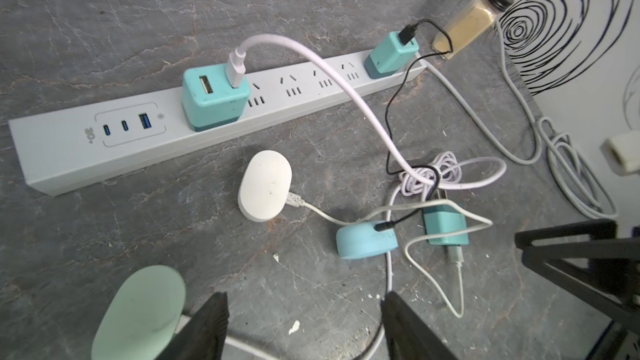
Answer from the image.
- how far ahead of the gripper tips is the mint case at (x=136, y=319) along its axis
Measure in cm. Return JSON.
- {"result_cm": 2.7}
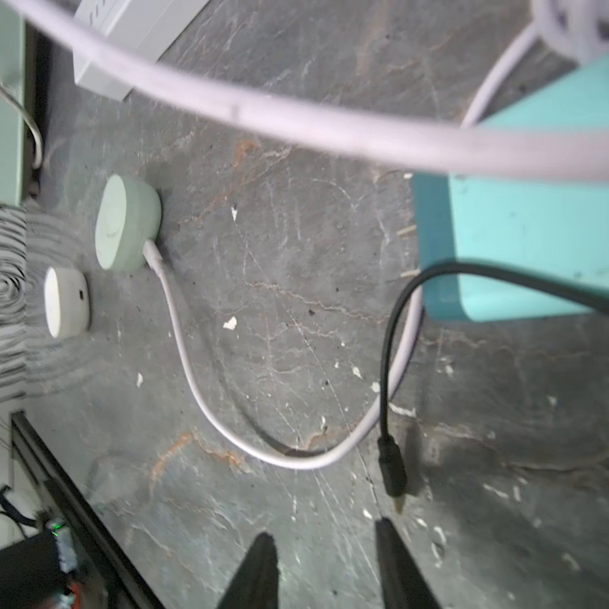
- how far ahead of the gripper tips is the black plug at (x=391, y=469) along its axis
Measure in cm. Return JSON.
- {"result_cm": 1.8}
